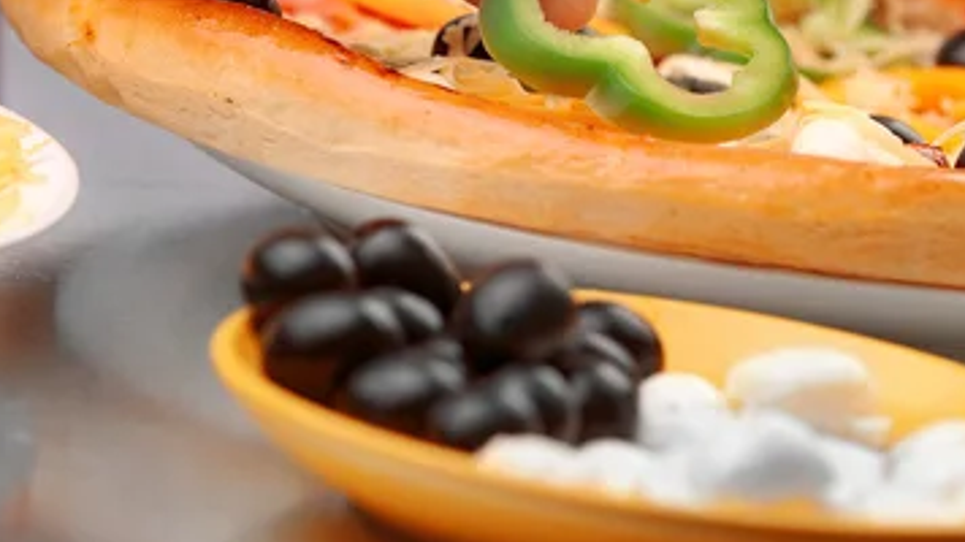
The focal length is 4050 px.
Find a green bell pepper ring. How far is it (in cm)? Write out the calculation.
Position in the image: (630, 58)
Edge pixels: (481, 4), (795, 74)
Apparent span = √((795 - 481)² + (74 - 4)²) = 322 px
Real span ≈ 7.0 cm
Depth = focal length · real span / apparent span = 4050 · 7.0 / 322 = 88.0 cm
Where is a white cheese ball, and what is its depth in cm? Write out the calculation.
Position in the image: (809, 388)
Edge pixels: (730, 372), (876, 407)
Apparent span = √((876 - 730)² + (407 - 372)²) = 150 px
Real span ≈ 2.7 cm
Depth = focal length · real span / apparent span = 4050 · 2.7 / 150 = 72.9 cm
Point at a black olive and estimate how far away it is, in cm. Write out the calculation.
Position in the image: (326, 342)
Edge pixels: (264, 364), (394, 318)
Apparent span = √((394 - 264)² + (364 - 318)²) = 138 px
Real span ≈ 2.4 cm
Depth = focal length · real span / apparent span = 4050 · 2.4 / 138 = 70.4 cm
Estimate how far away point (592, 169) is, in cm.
81.6
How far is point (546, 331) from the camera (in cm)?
70.6
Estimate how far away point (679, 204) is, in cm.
81.1
